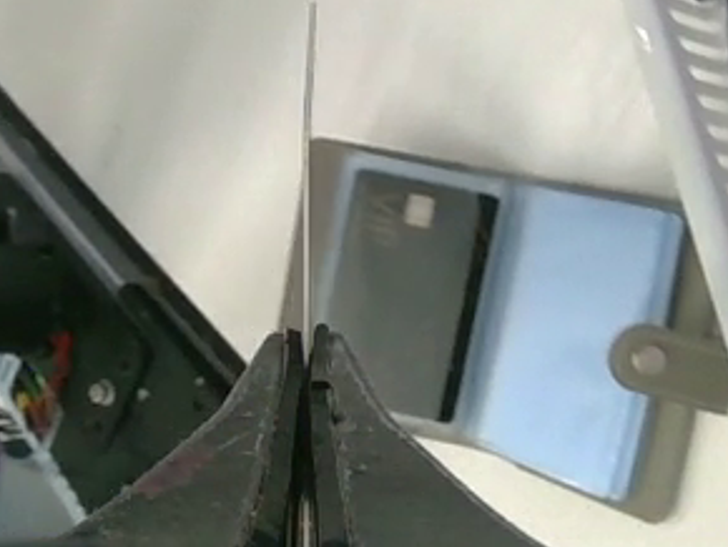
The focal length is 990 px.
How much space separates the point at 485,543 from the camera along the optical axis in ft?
0.25

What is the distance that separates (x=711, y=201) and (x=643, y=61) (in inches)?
1.89

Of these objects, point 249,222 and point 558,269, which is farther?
point 249,222

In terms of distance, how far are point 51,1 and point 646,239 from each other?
16.50 inches

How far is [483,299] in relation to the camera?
14.26 inches

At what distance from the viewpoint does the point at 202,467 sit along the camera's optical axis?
93mm

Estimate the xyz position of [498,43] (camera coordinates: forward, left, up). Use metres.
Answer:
(0.375, -0.051, 0.088)

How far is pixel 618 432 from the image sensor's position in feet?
1.08

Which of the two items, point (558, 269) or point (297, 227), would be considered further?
point (297, 227)

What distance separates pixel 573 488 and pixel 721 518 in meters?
0.05

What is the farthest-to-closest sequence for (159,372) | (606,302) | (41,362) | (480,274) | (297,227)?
1. (41,362)
2. (159,372)
3. (297,227)
4. (480,274)
5. (606,302)

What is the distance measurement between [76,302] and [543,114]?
29.7cm

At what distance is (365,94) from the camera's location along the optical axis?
41.9 cm

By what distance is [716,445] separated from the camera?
0.32 meters

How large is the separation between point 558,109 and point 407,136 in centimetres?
7.0

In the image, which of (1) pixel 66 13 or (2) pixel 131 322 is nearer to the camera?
(2) pixel 131 322

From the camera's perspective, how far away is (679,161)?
0.931 ft

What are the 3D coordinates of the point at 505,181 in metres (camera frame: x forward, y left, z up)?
(0.361, -0.052, 0.034)

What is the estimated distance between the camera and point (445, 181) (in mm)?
361

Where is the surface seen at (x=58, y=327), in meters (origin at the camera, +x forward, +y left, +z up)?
(0.545, 0.170, -0.030)

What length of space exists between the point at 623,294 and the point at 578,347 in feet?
0.08

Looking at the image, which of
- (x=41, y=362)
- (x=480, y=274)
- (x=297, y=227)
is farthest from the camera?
(x=41, y=362)

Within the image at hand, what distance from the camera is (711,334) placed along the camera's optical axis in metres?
0.32
